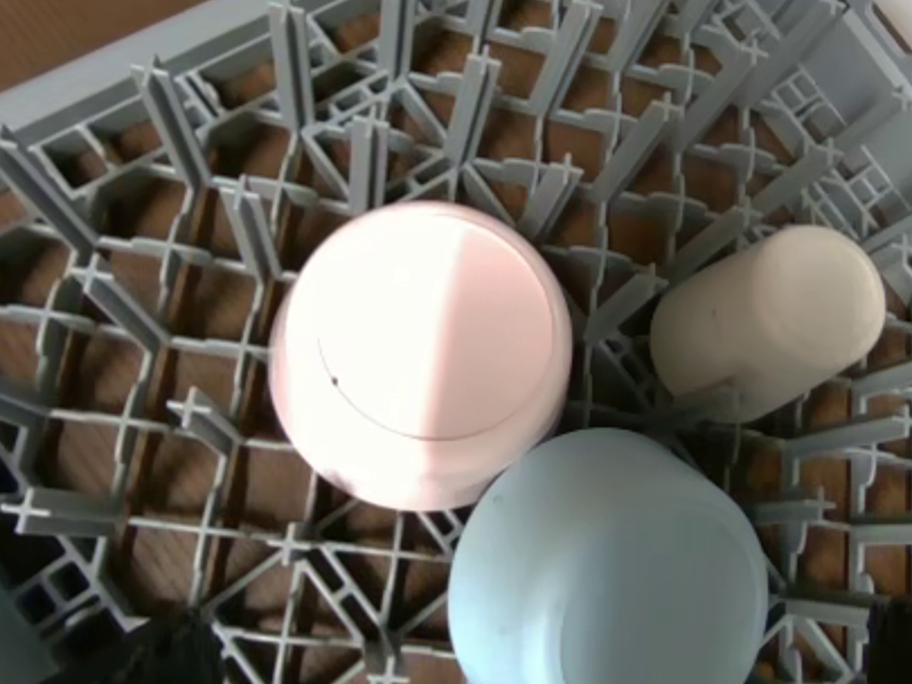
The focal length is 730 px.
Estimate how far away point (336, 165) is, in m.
0.346
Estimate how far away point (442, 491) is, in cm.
26.1
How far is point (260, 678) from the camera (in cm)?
28.9
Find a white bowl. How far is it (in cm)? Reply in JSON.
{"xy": [419, 347], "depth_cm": 24.8}
